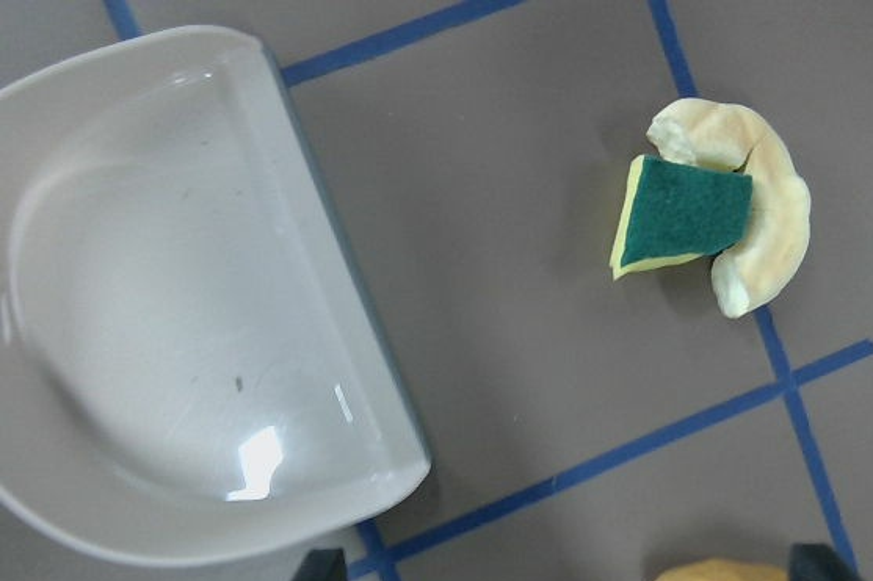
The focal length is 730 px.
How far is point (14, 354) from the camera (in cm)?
32.7
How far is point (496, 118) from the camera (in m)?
0.36
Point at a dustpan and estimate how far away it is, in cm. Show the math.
Position in the image: (173, 312)
Endpoints: (50, 65), (247, 557)
Size in pixels = √((247 - 50)² + (557 - 65)²) = 530 px
True size ≈ 23.5 cm
Distance from the camera = focal length · true size / size in pixels = 730 · 23.5 / 530 = 32.4 cm
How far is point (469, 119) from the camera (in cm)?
36.0
